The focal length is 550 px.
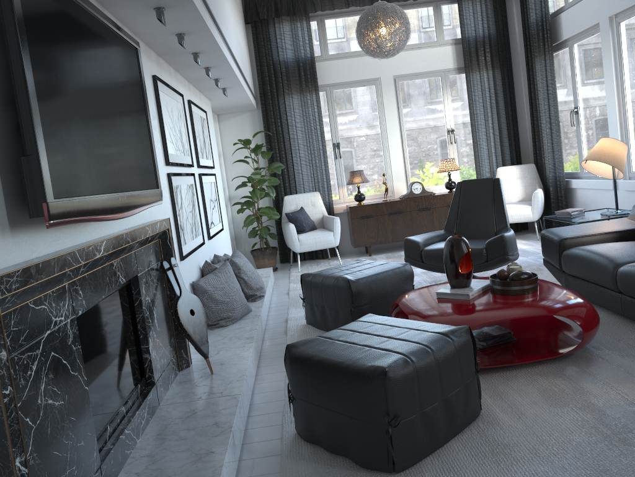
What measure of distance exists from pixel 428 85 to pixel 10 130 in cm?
586

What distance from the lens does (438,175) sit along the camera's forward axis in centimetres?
682

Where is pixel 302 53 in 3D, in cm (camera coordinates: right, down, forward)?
(-18, -193, 653)

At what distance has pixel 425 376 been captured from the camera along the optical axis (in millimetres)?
1935

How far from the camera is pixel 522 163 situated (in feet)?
22.4

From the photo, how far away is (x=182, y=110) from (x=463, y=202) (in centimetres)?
239

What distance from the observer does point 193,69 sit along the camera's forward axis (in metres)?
3.92

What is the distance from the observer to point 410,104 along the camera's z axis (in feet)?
22.1

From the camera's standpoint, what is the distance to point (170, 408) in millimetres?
2305

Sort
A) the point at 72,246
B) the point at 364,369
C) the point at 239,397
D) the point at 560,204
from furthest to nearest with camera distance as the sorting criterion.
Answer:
the point at 560,204 > the point at 239,397 > the point at 364,369 > the point at 72,246

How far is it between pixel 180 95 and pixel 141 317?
6.56ft

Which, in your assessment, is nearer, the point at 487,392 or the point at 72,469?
the point at 72,469

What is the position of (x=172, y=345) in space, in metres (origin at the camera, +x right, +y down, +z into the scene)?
(-0.71, 0.63, 2.69)

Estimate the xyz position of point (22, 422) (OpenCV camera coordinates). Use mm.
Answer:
(-686, 477, 1276)

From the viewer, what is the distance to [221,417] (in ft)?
7.04

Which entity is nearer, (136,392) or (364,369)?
(364,369)

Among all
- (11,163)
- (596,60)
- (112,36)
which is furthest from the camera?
(596,60)

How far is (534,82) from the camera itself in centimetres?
638

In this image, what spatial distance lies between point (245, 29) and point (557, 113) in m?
3.68

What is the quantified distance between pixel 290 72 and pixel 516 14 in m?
2.86

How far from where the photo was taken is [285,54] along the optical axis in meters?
6.51

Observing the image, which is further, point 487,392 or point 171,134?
point 171,134

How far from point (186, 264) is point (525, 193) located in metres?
4.50
